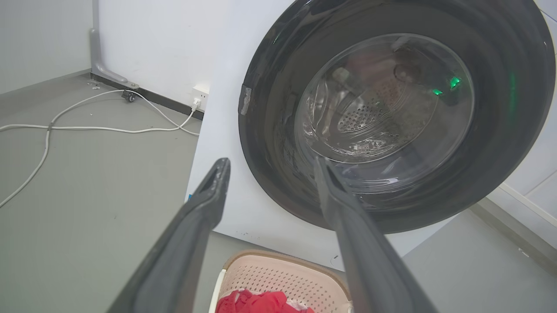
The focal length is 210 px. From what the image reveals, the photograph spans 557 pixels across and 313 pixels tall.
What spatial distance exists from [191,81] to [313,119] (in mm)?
800

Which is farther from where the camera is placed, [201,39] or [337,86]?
[201,39]

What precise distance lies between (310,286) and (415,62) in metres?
0.543

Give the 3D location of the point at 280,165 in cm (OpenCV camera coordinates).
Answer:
(0.7, 3.1, 43.2)

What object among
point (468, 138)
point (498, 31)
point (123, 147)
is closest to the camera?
point (498, 31)

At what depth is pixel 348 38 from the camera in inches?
12.32

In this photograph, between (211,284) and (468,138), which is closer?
(468,138)

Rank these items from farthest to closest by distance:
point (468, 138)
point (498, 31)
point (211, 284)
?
point (211, 284) → point (468, 138) → point (498, 31)

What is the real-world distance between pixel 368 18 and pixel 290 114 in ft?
0.604

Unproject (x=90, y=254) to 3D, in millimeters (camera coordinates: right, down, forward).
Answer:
(-446, 251, 489)

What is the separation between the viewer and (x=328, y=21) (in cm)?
29.6

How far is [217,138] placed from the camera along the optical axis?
1.439 ft

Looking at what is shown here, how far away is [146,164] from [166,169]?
7.1cm

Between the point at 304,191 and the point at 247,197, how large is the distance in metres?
0.146

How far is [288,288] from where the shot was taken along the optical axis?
21.35 inches

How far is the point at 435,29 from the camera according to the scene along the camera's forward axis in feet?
0.955

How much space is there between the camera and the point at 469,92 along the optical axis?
334 millimetres

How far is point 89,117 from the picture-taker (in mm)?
849

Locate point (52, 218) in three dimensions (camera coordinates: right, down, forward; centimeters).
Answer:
(-57.4, 17.6, 51.7)

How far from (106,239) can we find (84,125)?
0.526 metres

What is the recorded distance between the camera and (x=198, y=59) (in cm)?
93.7

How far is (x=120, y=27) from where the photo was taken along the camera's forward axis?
894 mm
